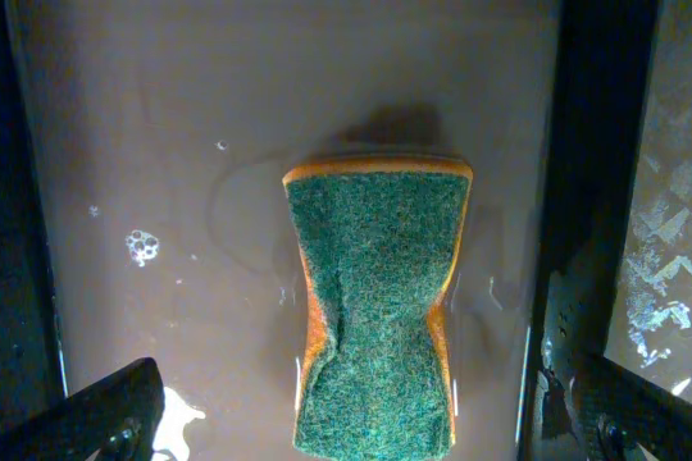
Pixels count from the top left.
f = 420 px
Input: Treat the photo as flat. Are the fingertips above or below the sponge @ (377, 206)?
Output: below
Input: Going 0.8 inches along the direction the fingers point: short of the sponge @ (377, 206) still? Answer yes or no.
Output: yes
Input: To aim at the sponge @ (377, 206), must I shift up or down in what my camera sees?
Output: up
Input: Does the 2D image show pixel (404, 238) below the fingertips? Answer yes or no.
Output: no
